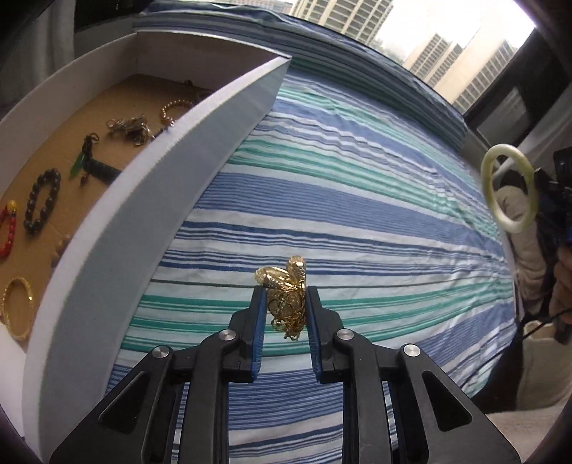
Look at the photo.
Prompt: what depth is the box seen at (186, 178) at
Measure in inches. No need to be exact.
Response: 6 inches

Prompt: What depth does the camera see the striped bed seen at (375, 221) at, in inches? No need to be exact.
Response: 11 inches

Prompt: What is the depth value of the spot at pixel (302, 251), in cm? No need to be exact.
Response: 22 centimeters

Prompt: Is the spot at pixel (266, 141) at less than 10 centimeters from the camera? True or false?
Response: false

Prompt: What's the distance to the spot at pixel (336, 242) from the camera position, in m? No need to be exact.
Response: 0.24 meters

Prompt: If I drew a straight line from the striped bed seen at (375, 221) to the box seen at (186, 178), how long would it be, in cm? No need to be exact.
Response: 23 centimeters

